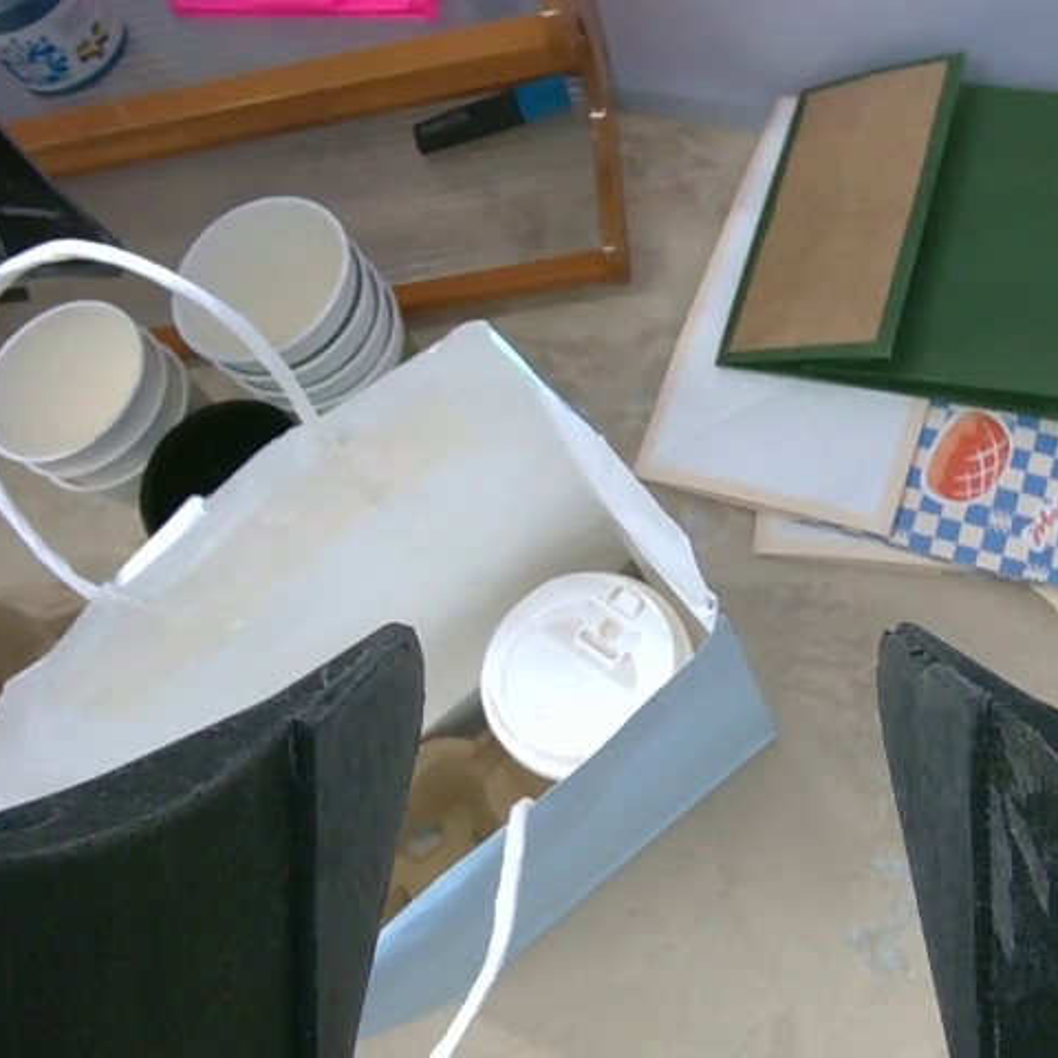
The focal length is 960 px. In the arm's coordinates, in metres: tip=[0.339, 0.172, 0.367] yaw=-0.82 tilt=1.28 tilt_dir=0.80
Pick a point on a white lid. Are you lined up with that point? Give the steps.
White lid: at (587, 671)
Spot straight below the gripper: (778, 839)
Error right in the image ≈ -0.068 m
Error up in the image ≈ 0.056 m
Image right, in the arm's axes = (cos(yaw), sin(yaw)) = (cos(-0.82), sin(-0.82)) = (0.682, -0.731)
Image up, in the arm's axes = (-sin(yaw), cos(yaw)) = (0.731, 0.682)
Move = error right × image right + error up × image up = -0.068 × (0.682, -0.731) + 0.056 × (0.731, 0.682) = (-0.005, 0.088) m
Goal = tip + move = (0.339, 0.172) + (-0.005, 0.088) = (0.334, 0.260) m
Distance to move = √((-0.005)² + 0.088²) = 0.088 m
Lined up (within 0.02 m)? 0.088 ≥ 0.02, so no
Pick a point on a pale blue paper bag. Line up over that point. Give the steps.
Pale blue paper bag: at (371, 530)
Spot straight below the gripper: (778, 839)
Error right in the image ≈ -0.128 m
Error up in the image ≈ 0.090 m
Image right, in the arm's axes = (cos(yaw), sin(yaw)) = (cos(-0.82), sin(-0.82)) = (0.682, -0.731)
Image up, in the arm's axes = (-sin(yaw), cos(yaw)) = (0.731, 0.682)
Move = error right × image right + error up × image up = -0.128 × (0.682, -0.731) + 0.090 × (0.731, 0.682) = (-0.022, 0.155) m
Goal = tip + move = (0.339, 0.172) + (-0.022, 0.155) = (0.317, 0.327) m
Distance to move = √((-0.022)² + 0.155²) = 0.157 m
Already lined up (within 0.02 m)? 0.157 ≥ 0.02, so no
